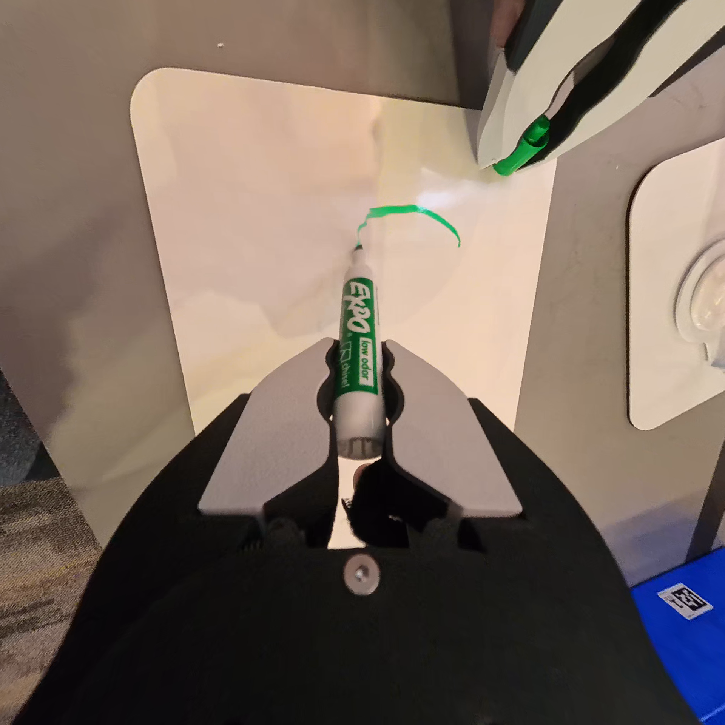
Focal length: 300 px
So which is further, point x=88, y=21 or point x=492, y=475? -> point x=88, y=21
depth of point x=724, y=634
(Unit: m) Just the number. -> 0.317
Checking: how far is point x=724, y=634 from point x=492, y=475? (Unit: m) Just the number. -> 0.497
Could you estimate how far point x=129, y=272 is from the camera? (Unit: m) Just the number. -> 0.149
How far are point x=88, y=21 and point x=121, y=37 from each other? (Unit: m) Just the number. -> 0.011
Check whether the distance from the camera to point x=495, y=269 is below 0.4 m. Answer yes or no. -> yes
